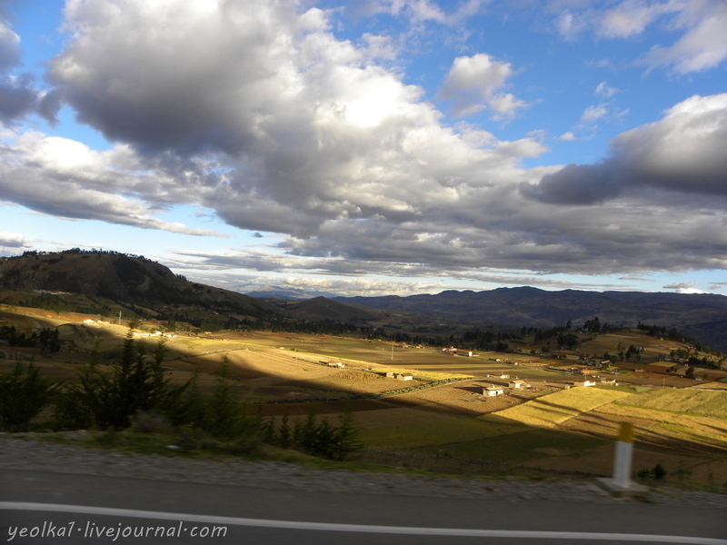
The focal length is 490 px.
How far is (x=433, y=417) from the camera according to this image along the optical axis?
53781mm

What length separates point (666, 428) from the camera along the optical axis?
163 ft

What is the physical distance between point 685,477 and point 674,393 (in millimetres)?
75683

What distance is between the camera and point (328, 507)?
5746 mm

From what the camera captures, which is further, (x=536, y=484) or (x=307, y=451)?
(x=307, y=451)

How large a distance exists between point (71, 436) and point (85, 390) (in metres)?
5.67

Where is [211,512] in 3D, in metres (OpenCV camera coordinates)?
(-1.62, 2.56, 5.26)

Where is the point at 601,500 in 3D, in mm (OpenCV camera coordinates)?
(3253, 3128, 6770)

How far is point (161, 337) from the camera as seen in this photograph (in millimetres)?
16719

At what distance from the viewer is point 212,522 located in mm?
4992

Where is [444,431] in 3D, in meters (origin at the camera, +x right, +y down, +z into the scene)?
(7.62, 14.94, 46.34)

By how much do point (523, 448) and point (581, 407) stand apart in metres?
26.6

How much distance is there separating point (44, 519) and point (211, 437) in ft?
19.6

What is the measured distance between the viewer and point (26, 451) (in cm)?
812

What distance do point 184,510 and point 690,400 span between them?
79.8 metres

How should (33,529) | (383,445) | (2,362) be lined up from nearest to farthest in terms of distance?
(33,529), (383,445), (2,362)

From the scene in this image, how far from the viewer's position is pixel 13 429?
1304 centimetres

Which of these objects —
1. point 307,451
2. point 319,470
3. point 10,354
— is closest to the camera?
point 319,470

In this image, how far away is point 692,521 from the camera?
5.93m

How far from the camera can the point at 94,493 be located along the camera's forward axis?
5.69m

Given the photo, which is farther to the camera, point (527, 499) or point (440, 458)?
point (440, 458)

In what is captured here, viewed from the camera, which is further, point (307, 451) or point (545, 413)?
point (545, 413)

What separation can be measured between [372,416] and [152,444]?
45.8 m
